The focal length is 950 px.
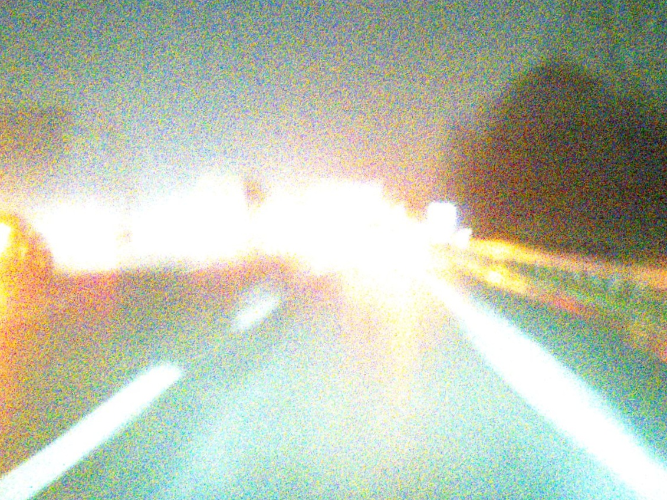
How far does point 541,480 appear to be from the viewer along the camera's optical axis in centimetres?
579

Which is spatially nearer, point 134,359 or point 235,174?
point 134,359

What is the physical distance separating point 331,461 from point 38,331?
831 centimetres

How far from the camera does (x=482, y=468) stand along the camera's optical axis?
610 centimetres

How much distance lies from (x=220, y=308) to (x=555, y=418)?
9988 millimetres

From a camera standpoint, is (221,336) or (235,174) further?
(235,174)

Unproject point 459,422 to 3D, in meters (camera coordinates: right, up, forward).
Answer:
(0.97, -1.27, 7.35)

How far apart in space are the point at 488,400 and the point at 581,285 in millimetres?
14042

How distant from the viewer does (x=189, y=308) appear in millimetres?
17360

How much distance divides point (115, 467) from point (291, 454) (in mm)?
1156

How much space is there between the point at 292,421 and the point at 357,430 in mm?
579

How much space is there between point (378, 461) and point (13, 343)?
7309 mm

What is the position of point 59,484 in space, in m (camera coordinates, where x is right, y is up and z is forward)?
(-1.63, -1.34, 5.83)

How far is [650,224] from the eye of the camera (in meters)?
29.8

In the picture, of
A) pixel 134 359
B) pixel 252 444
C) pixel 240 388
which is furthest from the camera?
pixel 134 359

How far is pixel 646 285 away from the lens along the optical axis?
64.3ft

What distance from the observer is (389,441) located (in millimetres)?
7006

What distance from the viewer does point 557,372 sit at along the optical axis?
9.63m

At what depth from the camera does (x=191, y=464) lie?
6194 mm

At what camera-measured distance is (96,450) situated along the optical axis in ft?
21.9

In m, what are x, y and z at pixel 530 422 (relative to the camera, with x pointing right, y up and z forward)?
(1.54, -1.29, 7.40)

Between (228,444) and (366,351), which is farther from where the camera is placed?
(366,351)

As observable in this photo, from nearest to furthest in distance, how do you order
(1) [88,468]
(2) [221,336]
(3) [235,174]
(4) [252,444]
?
(1) [88,468]
(4) [252,444]
(2) [221,336]
(3) [235,174]
